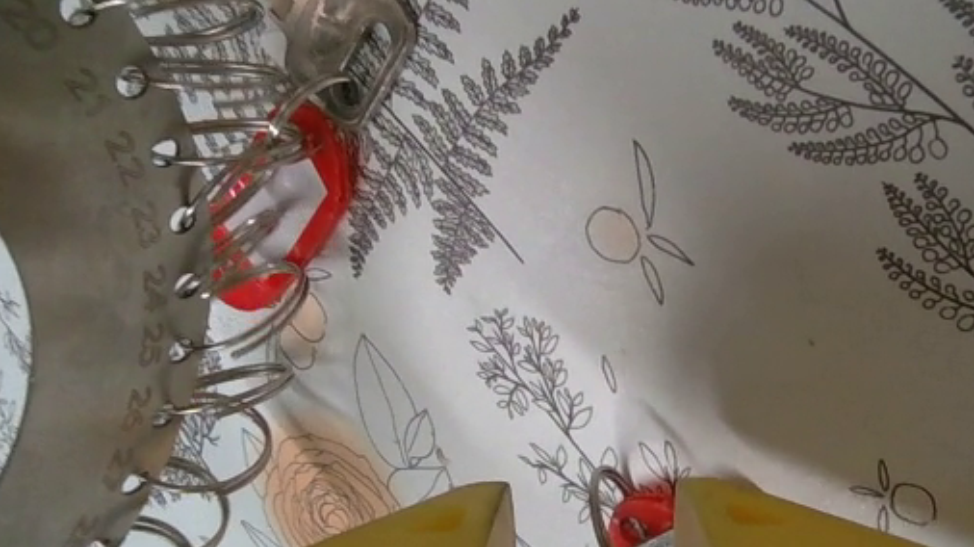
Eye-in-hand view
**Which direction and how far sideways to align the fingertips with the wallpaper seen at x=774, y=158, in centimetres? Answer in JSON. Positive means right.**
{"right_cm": 2.2}

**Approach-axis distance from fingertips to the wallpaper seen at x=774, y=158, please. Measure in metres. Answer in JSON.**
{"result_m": 0.018}

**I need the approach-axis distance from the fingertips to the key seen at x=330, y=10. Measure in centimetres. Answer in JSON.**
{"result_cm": 5.4}

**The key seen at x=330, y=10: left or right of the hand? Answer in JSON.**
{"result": "left"}

